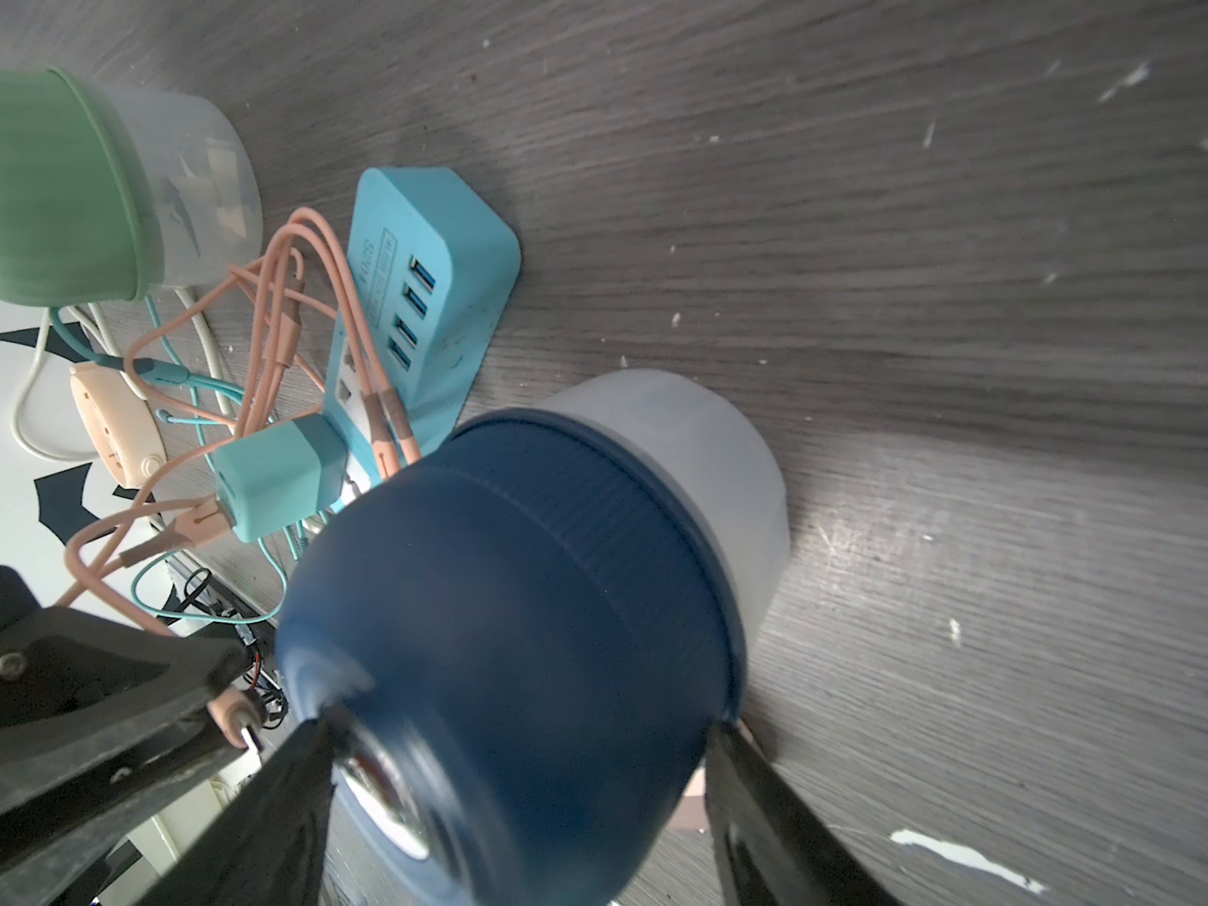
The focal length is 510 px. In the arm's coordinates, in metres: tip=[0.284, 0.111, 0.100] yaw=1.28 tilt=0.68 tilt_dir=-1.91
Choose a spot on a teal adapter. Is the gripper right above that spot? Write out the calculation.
Teal adapter: at (278, 469)
Going straight down, the gripper lands at: (545, 746)
Error right in the picture: about -0.156 m
Error up in the picture: about -0.003 m
Picture right, in the arm's axes = (cos(yaw), sin(yaw)) = (cos(1.28), sin(1.28)) = (0.287, 0.958)
Picture up, in the arm's axes = (-sin(yaw), cos(yaw)) = (-0.958, 0.287)
Move = error right * picture right + error up * picture up = -0.156 * (0.287, 0.958) + (-0.003) * (-0.958, 0.287) = (-0.042, -0.150) m
New position = tip + move = (0.284, 0.111) + (-0.042, -0.150) = (0.242, -0.039) m
Distance to move = sqrt((-0.042)^2 + (-0.150)^2) = 0.156 m
Lined up (within 0.02 m)? 0.156 >= 0.02, so no
